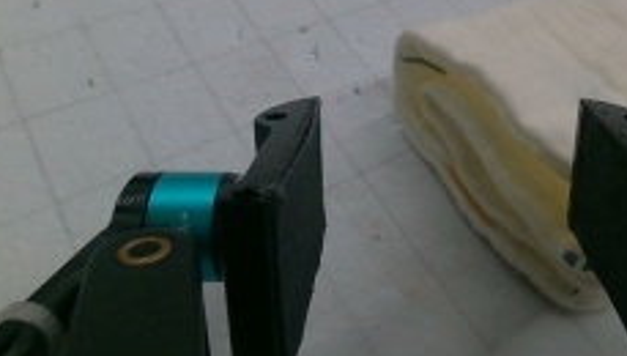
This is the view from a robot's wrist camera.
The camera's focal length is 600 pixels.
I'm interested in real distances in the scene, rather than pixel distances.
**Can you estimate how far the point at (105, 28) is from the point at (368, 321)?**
100 millimeters

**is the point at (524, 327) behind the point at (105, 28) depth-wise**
no

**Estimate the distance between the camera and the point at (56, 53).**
152 millimeters

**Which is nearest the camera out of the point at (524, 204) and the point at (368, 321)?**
the point at (524, 204)

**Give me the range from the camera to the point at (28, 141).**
138 millimeters

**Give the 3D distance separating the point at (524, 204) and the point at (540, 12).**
60 millimeters

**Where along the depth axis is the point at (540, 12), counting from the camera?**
135 millimeters

